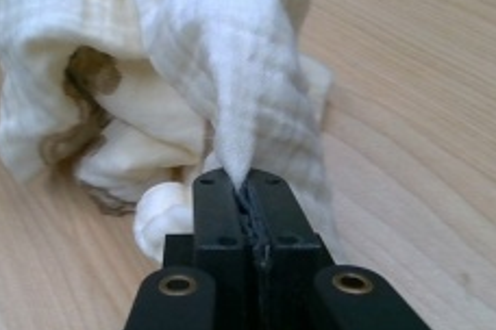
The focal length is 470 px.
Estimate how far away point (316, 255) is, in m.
0.077
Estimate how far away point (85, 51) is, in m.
0.167
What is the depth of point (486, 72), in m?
0.204
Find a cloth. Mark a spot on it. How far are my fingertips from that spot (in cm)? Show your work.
Where the fingertips would meet: pixel (231, 209), depth: about 11.2 cm
Cloth: pixel (120, 27), depth: about 15.3 cm
Forward = object depth - fingertip depth = 15.3 - 11.2 = 4.1 cm
Right of the fingertips: about -3.3 cm
Down from the fingertips: about -5.6 cm
Straight-line distance = sqrt(forward^2 + right^2 + down^2) = sqrt(4.1^2 + (-3.3)^2 + (-5.6)^2) = 7.7 cm
